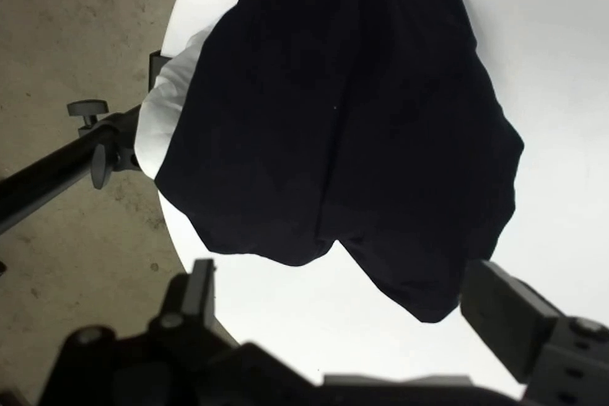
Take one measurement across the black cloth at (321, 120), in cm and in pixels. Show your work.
Actual span ≈ 23.0 cm
Edge pixels: (193, 78), (512, 184)
Span in the image = √((512 − 193)² + (184 − 78)²) = 336 px
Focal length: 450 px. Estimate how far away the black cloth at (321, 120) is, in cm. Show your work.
Distance from the camera = focal length × actual span / span in the image = 450 × 23.0 / 336 = 30.8 cm
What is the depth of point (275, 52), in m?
0.30
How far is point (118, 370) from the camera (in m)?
0.10
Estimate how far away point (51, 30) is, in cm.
139.9
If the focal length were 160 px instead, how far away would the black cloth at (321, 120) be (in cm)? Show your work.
Distance from the camera = focal length × actual span / span in the image = 160 × 23.0 / 336 = 11.0 cm
